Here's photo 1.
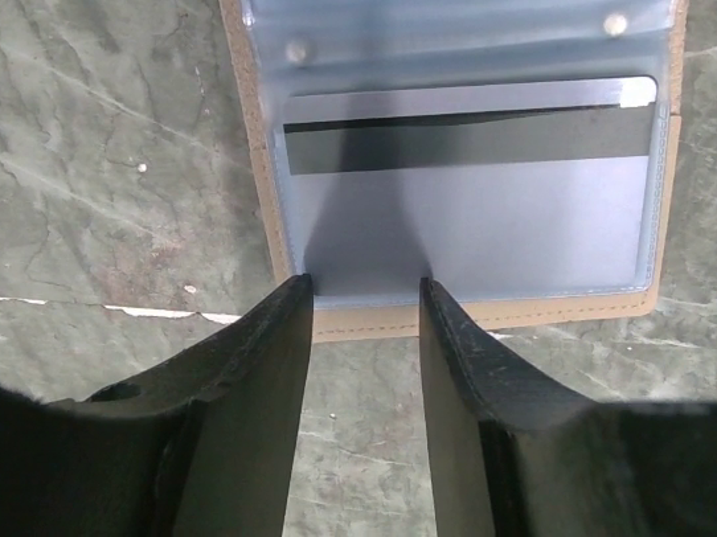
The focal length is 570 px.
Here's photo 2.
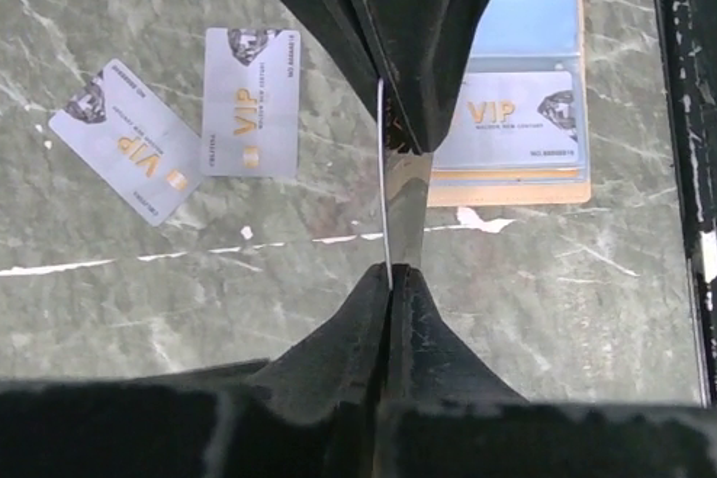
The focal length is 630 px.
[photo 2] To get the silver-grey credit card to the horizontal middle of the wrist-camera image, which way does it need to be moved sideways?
right
